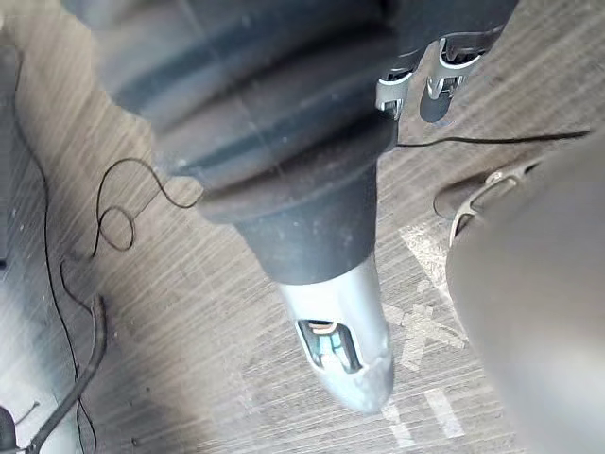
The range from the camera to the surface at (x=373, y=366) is 0.099m.
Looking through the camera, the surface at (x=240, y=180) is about 0.065m away.
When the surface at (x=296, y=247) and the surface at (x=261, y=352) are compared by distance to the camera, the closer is the surface at (x=296, y=247).
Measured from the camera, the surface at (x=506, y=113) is 0.496m away.
